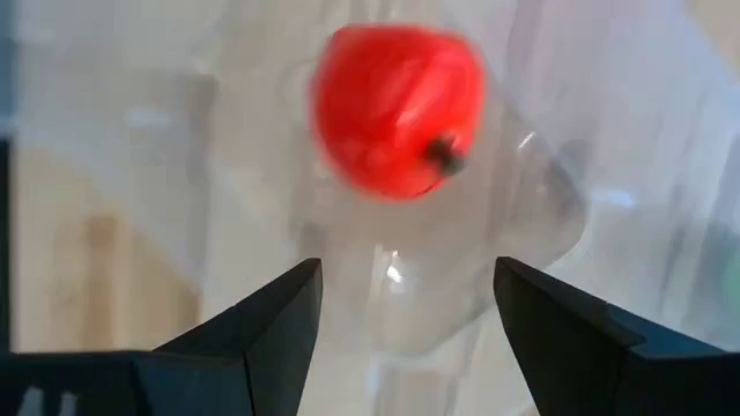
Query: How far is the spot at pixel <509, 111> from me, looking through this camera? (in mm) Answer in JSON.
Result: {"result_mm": 158}
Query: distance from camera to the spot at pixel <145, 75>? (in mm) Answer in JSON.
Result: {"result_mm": 163}
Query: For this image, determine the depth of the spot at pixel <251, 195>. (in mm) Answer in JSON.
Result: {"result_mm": 169}
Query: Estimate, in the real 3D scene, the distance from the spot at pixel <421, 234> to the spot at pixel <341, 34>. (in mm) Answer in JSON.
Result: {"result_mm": 91}
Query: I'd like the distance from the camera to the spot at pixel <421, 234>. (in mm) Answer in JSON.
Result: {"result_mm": 168}
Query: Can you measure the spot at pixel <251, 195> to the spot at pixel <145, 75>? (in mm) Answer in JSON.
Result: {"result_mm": 70}
